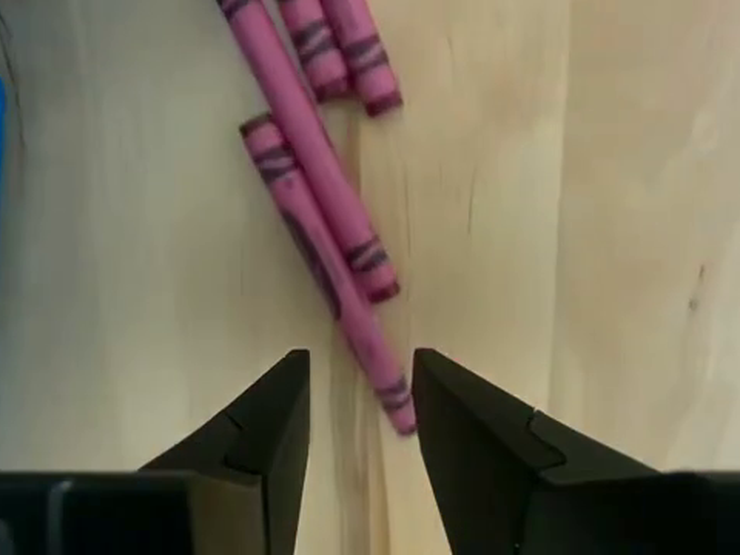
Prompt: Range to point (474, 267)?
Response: Maybe 4.8 inches.

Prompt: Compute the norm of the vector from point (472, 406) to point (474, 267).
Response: About 2.0 inches.

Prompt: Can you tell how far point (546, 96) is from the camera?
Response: About 4.5 inches.

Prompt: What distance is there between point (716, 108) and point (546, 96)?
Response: roughly 1.5 inches

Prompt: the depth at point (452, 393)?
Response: It's about 3.3 inches away.

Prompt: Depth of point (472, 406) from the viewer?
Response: Around 3.1 inches.

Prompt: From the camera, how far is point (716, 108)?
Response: Somewhere near 4.7 inches.

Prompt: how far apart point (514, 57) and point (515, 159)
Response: Estimated: 0.9 inches.

